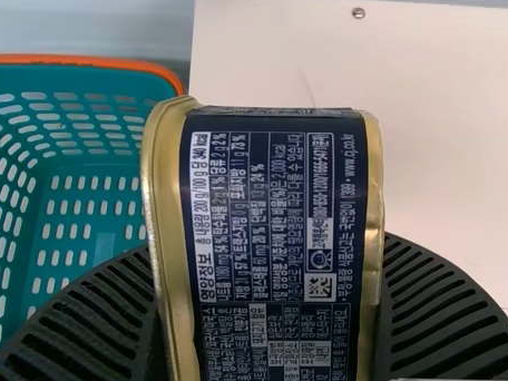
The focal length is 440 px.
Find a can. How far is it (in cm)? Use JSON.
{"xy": [272, 273], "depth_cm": 9.4}
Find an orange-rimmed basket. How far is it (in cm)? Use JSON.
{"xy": [61, 59], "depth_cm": 46.7}
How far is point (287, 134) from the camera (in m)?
0.090
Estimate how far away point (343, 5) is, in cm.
46.8
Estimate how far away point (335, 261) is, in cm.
9.4
